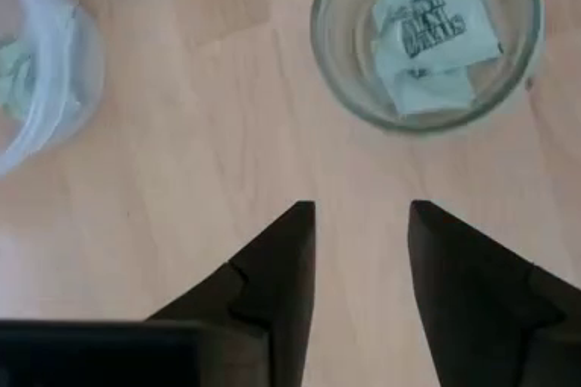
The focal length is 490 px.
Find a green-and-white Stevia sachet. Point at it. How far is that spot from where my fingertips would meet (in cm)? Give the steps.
Where the fingertips would meet: at (346, 222), depth ≈ 11.0 cm
Green-and-white Stevia sachet: at (437, 35), depth ≈ 17.2 cm
Forward = object depth − fingertip depth = 17.2 − 11.0 = 6.2 cm
Right of the fingertips ≈ 3.8 cm
Down from the fingertips ≈ -5.5 cm
Total distance = √(forward² + right² + down²) = √(6.2² + 3.8² + (-5.5)²) = 9.1 cm
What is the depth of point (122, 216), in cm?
26.0
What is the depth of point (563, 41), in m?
0.189
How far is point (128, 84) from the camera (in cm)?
25.3
